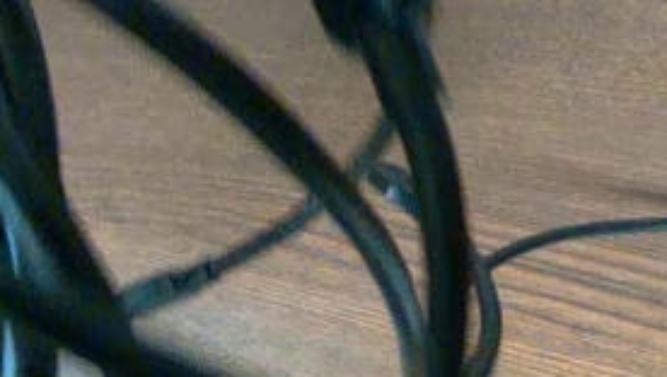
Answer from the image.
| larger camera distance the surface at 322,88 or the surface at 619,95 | the surface at 322,88 |
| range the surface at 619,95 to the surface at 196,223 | 23 centimetres |
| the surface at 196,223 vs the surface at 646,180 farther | the surface at 196,223 |
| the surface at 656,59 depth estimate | 34 centimetres |
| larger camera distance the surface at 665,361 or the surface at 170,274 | the surface at 170,274 |
